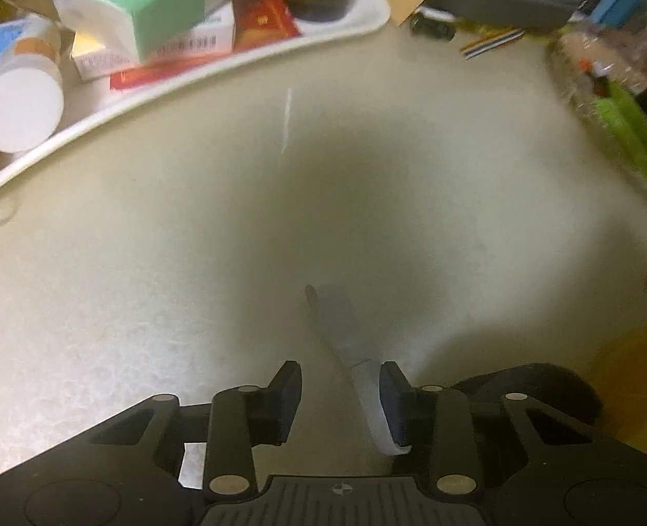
- Estimate depth: point (227, 296). [millimeters] Format: JSON
- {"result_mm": 184}
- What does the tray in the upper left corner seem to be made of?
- White plastic
- From where the camera stands, is point (435, 135) or the beige table at pixel (139, 290) closer? Format: JSON
- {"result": "beige table at pixel (139, 290)"}
- From the camera's point of view, is point (343, 452) more than 200 mm away? Format: JSON
- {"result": false}
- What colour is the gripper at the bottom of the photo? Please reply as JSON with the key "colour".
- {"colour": "black"}
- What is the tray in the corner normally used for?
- Holding or carrying items
- Tell me the distance from the viewpoint to point (128, 251). [millimeters] Format: JSON
- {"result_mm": 181}
